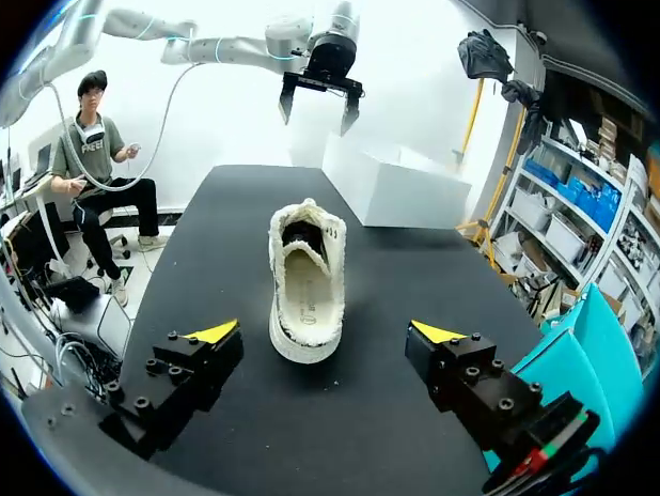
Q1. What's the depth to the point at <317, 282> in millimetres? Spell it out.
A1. two hundred seventy millimetres

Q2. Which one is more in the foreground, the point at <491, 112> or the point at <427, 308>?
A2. the point at <427, 308>

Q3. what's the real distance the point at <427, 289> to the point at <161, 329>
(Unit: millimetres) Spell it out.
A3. three hundred eighty-six millimetres

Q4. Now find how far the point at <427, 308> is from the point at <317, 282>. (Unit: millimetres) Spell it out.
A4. one hundred seventy-two millimetres

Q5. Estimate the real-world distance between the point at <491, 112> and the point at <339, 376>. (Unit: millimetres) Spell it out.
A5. two thousand three hundred forty-eight millimetres

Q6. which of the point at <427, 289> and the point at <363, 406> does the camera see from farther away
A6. the point at <427, 289>

